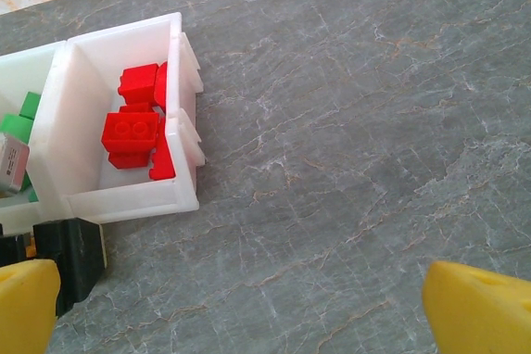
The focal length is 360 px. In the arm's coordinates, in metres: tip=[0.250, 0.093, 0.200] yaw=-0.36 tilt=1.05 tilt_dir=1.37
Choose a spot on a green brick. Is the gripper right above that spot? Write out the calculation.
Green brick: at (28, 112)
Spot straight below the gripper: (313, 338)
Gap right in the image ≈ -0.276 m
Gap up in the image ≈ 0.214 m
Image right, in the arm's axes = (cos(yaw), sin(yaw)) = (cos(-0.36), sin(-0.36)) = (0.936, -0.352)
Image up, in the arm's axes = (-sin(yaw), cos(yaw)) = (0.352, 0.936)
Move = gap right × image right + gap up × image up = -0.276 × (0.936, -0.352) + 0.214 × (0.352, 0.936) = (-0.183, 0.297) m
Target = tip + move = (0.250, 0.093) + (-0.183, 0.297) = (0.067, 0.390) m
Length of the move = √((-0.183)² + 0.297²) = 0.349 m
Lined up (within 0.02 m)? 0.349 ≥ 0.02, so no
